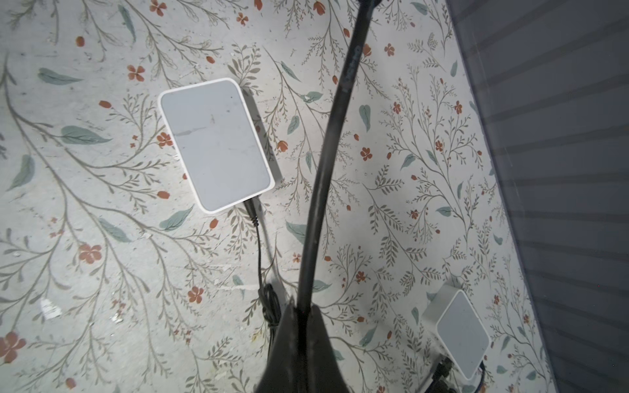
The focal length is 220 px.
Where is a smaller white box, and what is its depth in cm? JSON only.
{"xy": [450, 318], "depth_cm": 29.4}
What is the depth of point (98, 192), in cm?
18.2
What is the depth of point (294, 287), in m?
0.239
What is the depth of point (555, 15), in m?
0.287
